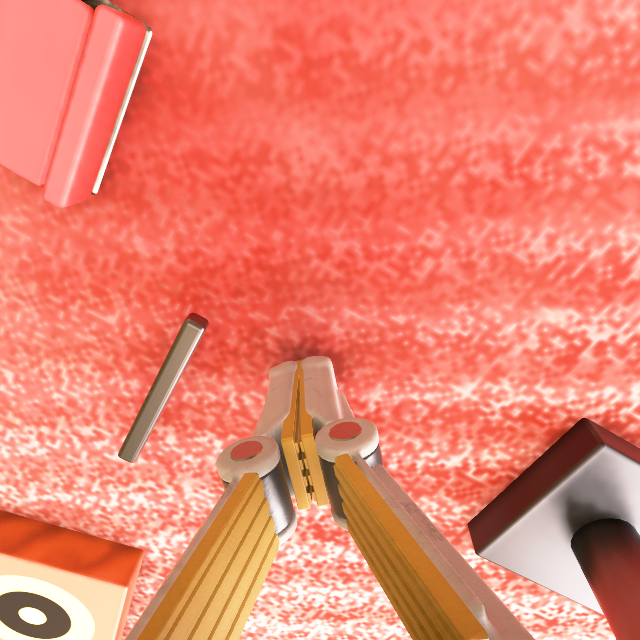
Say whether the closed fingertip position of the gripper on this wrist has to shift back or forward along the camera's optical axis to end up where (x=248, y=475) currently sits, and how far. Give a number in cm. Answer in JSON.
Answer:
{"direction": "back", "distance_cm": 5.7}

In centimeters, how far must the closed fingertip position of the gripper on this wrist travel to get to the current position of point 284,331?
3.2

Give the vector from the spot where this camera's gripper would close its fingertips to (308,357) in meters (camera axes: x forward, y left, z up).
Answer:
(0.008, -0.001, 0.017)

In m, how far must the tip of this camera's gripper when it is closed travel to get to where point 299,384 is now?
0.01

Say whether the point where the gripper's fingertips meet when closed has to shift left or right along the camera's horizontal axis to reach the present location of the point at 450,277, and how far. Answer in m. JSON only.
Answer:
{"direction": "right", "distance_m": 0.054}

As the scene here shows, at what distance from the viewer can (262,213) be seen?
0.17 meters

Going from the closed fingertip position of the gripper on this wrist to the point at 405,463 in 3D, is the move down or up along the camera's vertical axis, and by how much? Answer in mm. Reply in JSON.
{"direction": "down", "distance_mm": 35}

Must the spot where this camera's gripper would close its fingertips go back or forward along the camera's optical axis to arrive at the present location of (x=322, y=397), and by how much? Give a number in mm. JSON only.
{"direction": "back", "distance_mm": 25}

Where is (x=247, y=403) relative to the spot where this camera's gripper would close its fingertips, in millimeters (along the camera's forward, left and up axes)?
(33, 27, -6)

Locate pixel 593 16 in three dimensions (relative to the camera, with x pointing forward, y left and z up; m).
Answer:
(0.134, -0.080, 0.089)

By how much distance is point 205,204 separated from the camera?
164 millimetres

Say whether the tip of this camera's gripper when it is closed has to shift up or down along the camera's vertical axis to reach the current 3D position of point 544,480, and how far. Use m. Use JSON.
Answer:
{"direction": "down", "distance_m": 0.038}

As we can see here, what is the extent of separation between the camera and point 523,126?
14.8 cm

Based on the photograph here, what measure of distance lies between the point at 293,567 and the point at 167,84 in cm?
23.7

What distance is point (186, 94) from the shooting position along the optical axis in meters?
0.15

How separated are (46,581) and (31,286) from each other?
155mm

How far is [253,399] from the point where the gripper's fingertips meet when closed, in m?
0.04

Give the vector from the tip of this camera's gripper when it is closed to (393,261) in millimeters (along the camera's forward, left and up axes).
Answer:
(0, -33, 53)

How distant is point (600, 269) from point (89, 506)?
260 millimetres

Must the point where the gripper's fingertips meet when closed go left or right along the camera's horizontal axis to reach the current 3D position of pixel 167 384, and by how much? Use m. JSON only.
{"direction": "left", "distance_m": 0.051}
